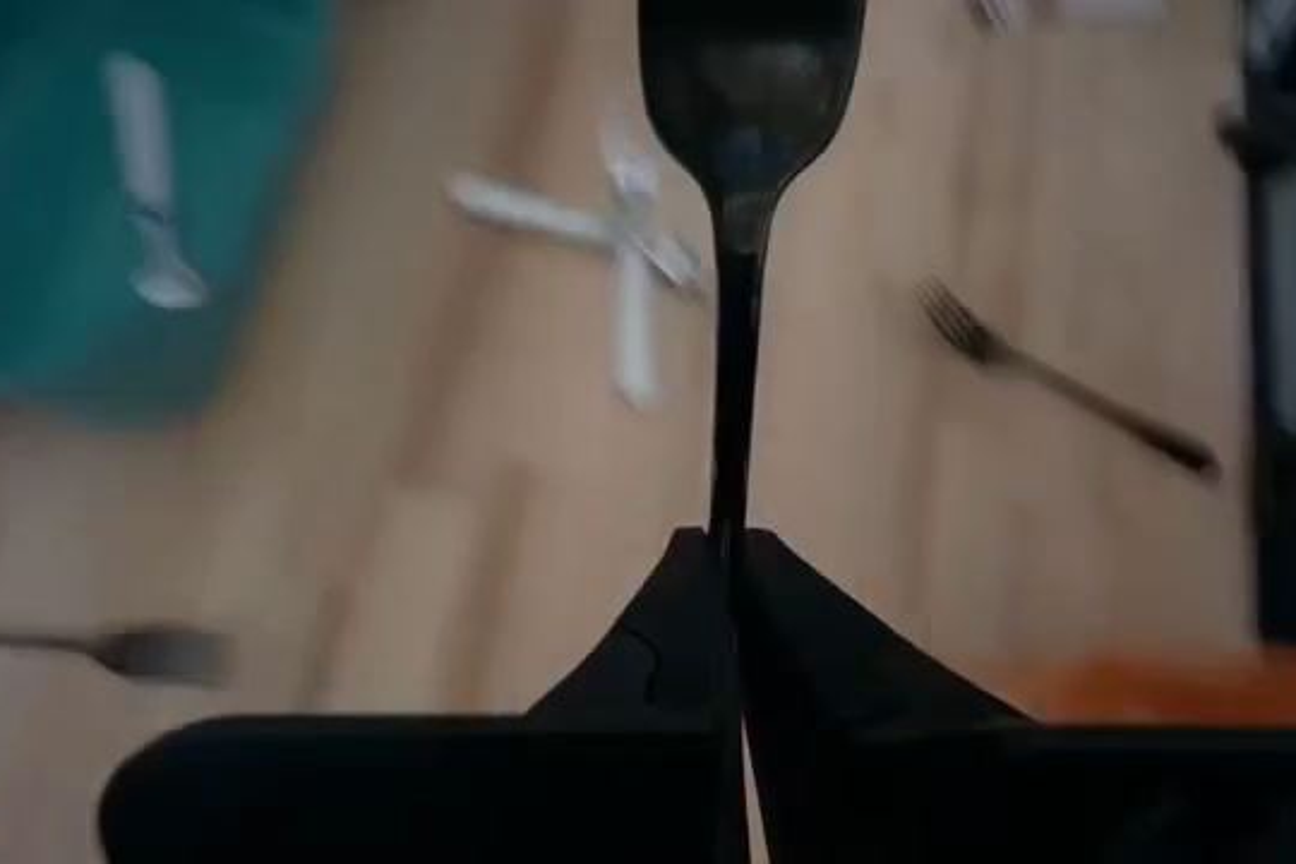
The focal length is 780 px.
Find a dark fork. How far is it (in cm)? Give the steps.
Pixel: (968, 334)
Edges: (924, 301), (1215, 479)
Span in the image = sqrt((1215 - 924)^2 + (479 - 301)^2) = 341 px
Actual span ≈ 20.2 cm
Depth = focal length * actual span / span in the image = 780 * 20.2 / 341 = 46.2 cm
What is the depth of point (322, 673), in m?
0.349
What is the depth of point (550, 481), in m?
0.389
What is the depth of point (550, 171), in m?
0.434
